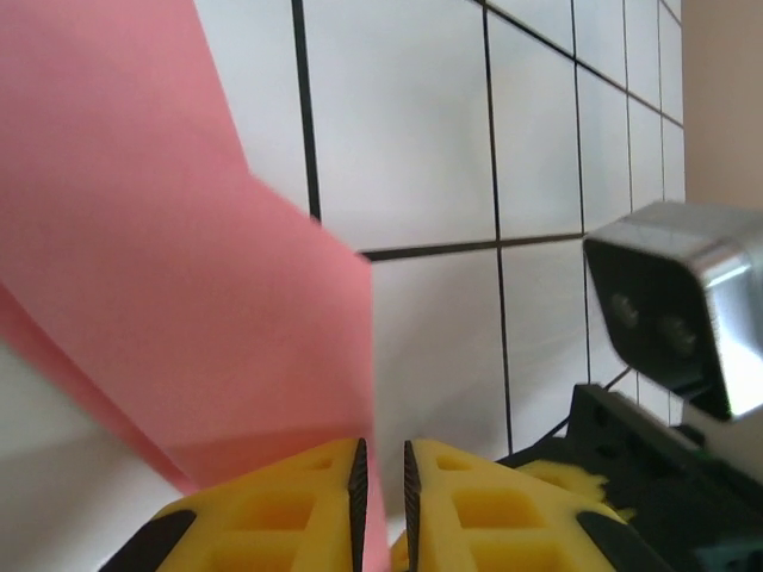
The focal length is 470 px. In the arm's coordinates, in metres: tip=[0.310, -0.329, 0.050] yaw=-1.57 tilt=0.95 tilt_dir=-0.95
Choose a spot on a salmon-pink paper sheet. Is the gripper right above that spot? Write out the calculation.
Salmon-pink paper sheet: at (192, 309)
Where the gripper would land: (276, 428)
Error right in the image: about -0.023 m
Error up in the image: about 0.030 m
Image right, in the arm's axes = (cos(yaw), sin(yaw)) = (cos(-1.57), sin(-1.57)) = (0.001, -1.000)
Image up, in the arm's axes = (-sin(yaw), cos(yaw)) = (1.000, 0.001)
Move = error right * image right + error up * image up = -0.023 * (0.001, -1.000) + 0.030 * (1.000, 0.001) = (0.030, 0.023) m
Target = tip + move = (0.310, -0.329) + (0.030, 0.023) = (0.340, -0.306) m
Distance to move = sqrt(0.030^2 + 0.023^2) = 0.038 m
Lined up (within 0.02 m)? 0.038 >= 0.02, so no
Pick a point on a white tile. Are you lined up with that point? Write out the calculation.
White tile: at (398, 84)
Where the gripper would land: (276, 428)
Error right in the image: about 0.047 m
Error up in the image: about 0.104 m
Image right, in the arm's axes = (cos(yaw), sin(yaw)) = (cos(-1.57), sin(-1.57)) = (0.001, -1.000)
Image up, in the arm's axes = (-sin(yaw), cos(yaw)) = (1.000, 0.001)
Move = error right * image right + error up * image up = 0.047 * (0.001, -1.000) + 0.104 * (1.000, 0.001) = (0.104, -0.047) m
Target = tip + move = (0.310, -0.329) + (0.104, -0.047) = (0.414, -0.376) m
Distance to move = sqrt(0.104^2 + (-0.047)^2) = 0.114 m
Lined up (within 0.02 m)? 0.114 >= 0.02, so no
